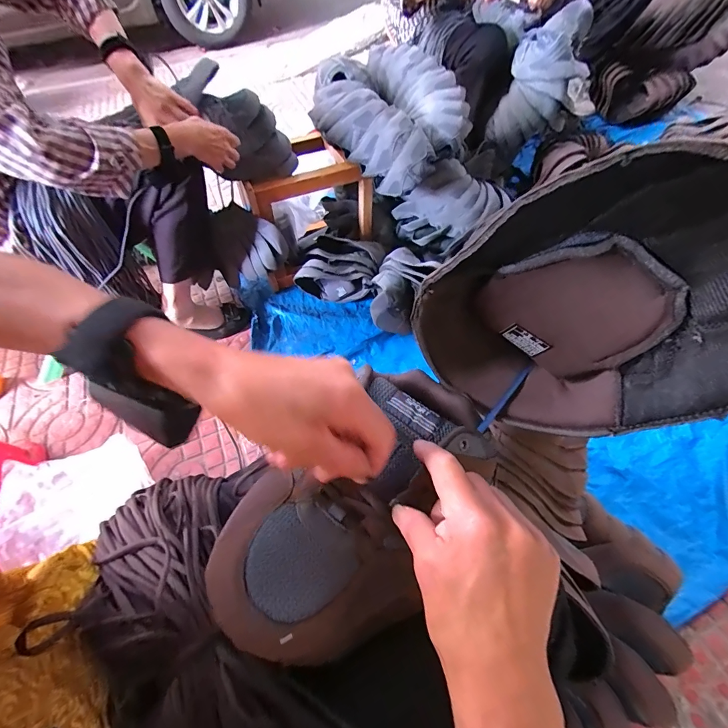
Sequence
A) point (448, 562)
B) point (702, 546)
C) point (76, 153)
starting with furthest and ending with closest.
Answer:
point (702, 546), point (76, 153), point (448, 562)

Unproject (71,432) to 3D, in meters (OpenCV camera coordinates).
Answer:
(-0.660, 0.155, 0.854)

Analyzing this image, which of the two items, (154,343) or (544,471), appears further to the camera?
(544,471)

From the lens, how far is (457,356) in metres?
0.300

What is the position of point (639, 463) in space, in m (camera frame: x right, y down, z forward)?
(0.562, 0.202, 0.771)

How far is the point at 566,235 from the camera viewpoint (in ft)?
0.612

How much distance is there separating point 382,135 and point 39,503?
3.342ft

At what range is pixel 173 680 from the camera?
0.261 meters

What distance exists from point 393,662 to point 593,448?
65.5 centimetres

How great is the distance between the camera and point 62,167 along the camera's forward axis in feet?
1.802

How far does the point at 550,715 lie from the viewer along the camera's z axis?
17.1cm

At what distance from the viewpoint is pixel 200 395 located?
192 millimetres

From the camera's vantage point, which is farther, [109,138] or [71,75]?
[71,75]

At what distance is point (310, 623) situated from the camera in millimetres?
226

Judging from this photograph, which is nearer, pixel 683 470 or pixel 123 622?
pixel 123 622

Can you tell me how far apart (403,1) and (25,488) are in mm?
1501

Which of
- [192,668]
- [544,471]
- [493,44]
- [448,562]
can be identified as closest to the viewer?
[448,562]

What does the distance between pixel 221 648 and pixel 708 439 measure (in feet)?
3.211

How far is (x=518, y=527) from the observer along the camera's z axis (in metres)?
0.190

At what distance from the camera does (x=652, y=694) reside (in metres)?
0.386

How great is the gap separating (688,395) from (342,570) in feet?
0.709

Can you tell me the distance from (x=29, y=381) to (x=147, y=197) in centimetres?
57.9

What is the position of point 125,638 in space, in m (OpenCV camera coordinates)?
(-0.171, 0.197, 0.270)
